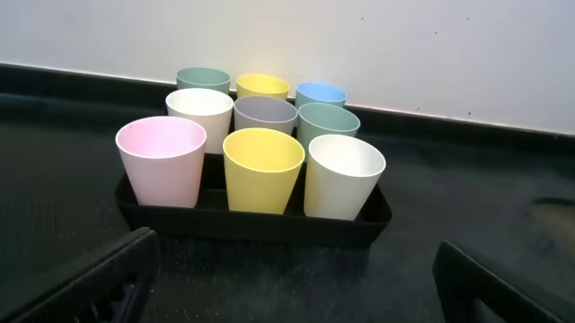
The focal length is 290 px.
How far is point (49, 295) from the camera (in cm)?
5.7
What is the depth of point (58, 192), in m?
0.306
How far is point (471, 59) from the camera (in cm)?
48.3
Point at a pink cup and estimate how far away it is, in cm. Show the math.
Pixel: (162, 161)
Edges: (122, 158), (202, 163)
Size in pixels = √((202 − 122)² + (163 − 158)²) = 80 px
Actual size ≈ 6.6 cm
Depth = focal length × actual size / size in pixels = 290 × 6.6 / 80 = 23.9 cm
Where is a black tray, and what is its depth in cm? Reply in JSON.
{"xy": [269, 230], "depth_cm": 27.3}
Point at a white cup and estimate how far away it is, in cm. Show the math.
Pixel: (346, 176)
Edges: (307, 174), (377, 180)
Size in pixels = √((377 − 307)² + (180 − 174)²) = 70 px
Actual size ≈ 6.5 cm
Depth = focal length × actual size / size in pixels = 290 × 6.5 / 70 = 26.9 cm
